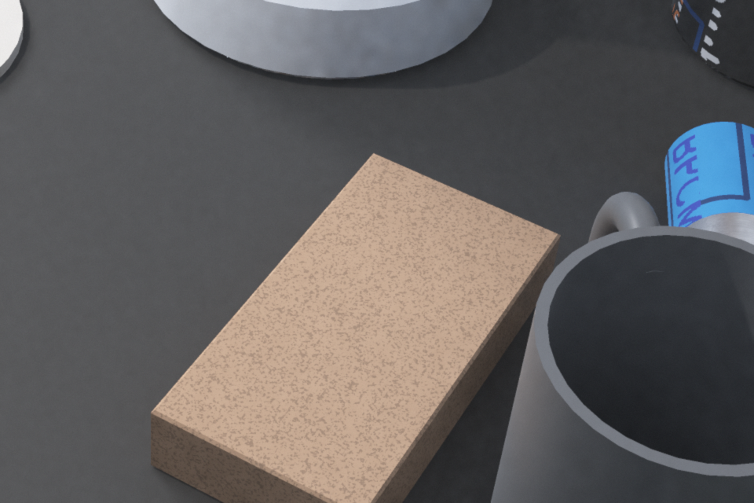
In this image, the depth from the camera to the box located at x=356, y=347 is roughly 44.7 cm.
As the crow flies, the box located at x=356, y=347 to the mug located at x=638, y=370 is 7.3 cm.
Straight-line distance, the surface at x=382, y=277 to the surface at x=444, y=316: 2.1 cm.
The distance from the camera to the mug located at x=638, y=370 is 43.4 cm.
